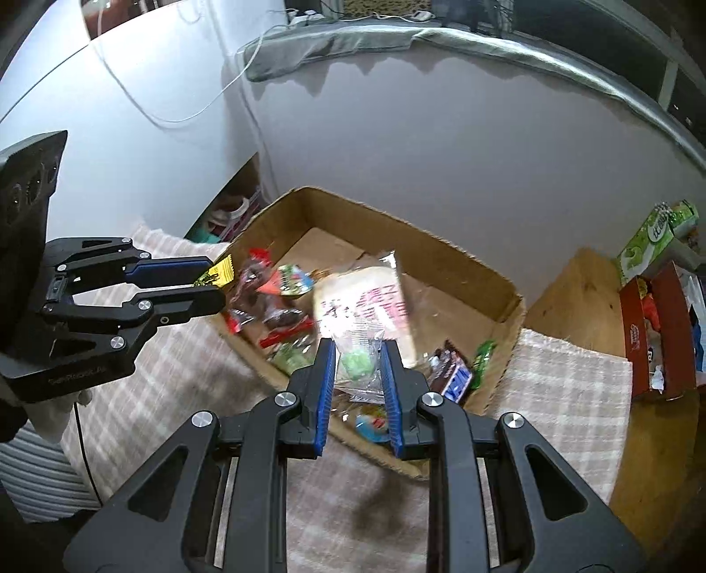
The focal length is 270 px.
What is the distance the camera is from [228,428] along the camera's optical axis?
0.219 ft

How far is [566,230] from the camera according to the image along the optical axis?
1.762 ft

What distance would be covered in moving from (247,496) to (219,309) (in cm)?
11.9

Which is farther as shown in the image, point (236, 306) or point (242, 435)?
point (236, 306)

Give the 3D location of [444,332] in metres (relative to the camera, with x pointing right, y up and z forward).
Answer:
(0.083, -0.050, 0.238)

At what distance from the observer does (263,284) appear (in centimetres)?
24.1

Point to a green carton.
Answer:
(648, 242)

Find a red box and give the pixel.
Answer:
[653, 325]

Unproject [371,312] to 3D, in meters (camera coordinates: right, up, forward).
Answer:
(0.013, -0.026, 0.213)

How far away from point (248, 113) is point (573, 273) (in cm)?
98.5

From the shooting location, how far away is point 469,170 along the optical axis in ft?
1.768

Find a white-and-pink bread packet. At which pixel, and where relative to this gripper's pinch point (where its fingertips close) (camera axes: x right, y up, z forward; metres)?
[366,304], offset (0.008, 0.016, 0.088)

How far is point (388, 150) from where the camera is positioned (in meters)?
0.579

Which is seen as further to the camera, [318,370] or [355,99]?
[355,99]

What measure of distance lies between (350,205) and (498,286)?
0.160 m

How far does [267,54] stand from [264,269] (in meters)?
0.538

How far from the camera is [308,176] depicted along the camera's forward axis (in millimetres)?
735

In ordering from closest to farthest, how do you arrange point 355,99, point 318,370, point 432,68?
point 318,370 → point 432,68 → point 355,99

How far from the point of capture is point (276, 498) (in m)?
0.045

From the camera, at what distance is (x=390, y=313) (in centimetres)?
21.1

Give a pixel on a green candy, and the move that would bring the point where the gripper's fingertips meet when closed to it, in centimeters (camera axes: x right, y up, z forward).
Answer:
(358, 362), offset (0.1, 0.1, -1.8)
